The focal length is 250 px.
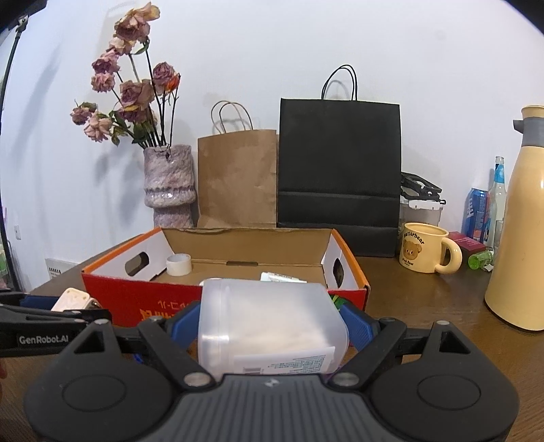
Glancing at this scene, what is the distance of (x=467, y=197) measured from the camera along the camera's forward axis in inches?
21.04

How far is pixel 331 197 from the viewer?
49.6cm

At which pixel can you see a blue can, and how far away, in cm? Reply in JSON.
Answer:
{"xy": [476, 212], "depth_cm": 49.3}

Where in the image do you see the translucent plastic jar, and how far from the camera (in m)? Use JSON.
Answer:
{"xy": [268, 322], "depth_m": 0.118}

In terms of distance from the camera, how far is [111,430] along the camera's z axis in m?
0.03

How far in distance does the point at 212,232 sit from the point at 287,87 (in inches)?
15.92

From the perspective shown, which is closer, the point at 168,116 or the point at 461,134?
the point at 461,134

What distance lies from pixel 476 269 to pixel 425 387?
0.55m

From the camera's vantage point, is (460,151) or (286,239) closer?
(286,239)

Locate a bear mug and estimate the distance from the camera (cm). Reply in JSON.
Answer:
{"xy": [424, 252], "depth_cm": 40.7}

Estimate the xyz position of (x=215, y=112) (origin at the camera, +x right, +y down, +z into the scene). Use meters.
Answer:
(-0.151, -0.352, 0.586)

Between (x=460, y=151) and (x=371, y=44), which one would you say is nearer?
(x=371, y=44)

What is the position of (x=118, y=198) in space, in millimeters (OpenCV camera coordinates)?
(-512, -156, 716)

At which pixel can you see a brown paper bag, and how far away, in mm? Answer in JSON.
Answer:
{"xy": [236, 180], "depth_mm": 564}

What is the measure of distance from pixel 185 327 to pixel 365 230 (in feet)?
1.50

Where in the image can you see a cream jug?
(520, 238)

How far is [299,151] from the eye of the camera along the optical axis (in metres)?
0.48

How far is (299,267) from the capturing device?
1.483ft

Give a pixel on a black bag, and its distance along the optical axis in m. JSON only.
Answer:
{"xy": [339, 176], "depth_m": 0.483}

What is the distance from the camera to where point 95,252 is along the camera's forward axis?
80.7 centimetres

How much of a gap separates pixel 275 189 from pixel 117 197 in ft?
1.80

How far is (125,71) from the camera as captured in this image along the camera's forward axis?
57.4cm

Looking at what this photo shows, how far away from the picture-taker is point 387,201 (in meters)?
0.47
